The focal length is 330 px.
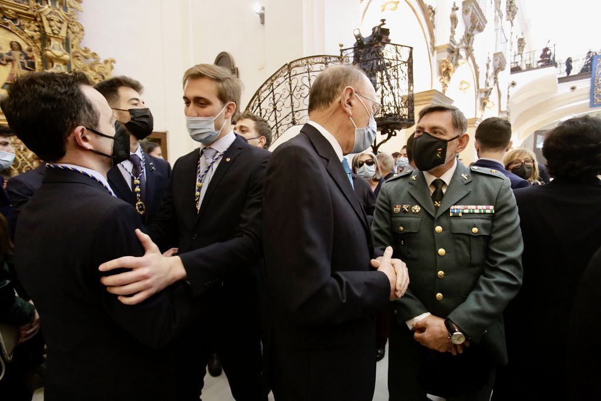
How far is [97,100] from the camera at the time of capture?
1.14 metres

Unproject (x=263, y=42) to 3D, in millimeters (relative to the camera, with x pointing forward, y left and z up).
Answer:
(6559, 736, 3166)

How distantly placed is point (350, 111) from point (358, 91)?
0.09m

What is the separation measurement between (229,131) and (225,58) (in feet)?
20.2

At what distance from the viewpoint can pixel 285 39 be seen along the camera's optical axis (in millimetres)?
5699

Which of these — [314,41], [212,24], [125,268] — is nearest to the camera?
[125,268]

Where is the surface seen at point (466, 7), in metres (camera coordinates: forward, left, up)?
(11.13, -5.64, 6.57)

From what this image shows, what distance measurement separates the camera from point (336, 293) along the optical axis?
1081mm

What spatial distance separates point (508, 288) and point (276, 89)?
5419 mm

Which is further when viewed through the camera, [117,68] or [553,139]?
[117,68]

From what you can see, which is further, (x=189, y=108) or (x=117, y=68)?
(x=117, y=68)

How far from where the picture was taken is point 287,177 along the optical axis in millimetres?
1109

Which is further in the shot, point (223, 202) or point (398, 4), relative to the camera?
point (398, 4)

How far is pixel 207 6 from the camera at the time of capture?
7.26 metres

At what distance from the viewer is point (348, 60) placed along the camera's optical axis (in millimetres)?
5223

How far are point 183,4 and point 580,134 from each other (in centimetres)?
790

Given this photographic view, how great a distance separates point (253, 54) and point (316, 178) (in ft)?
21.2

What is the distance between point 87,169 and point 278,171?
0.64m

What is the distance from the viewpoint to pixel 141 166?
211 centimetres

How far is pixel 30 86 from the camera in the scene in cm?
100

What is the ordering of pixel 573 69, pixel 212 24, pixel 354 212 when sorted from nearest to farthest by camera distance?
pixel 354 212 < pixel 212 24 < pixel 573 69

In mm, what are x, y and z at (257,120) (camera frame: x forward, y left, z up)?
(3227, 426, 787)

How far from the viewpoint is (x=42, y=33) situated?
4.98 meters
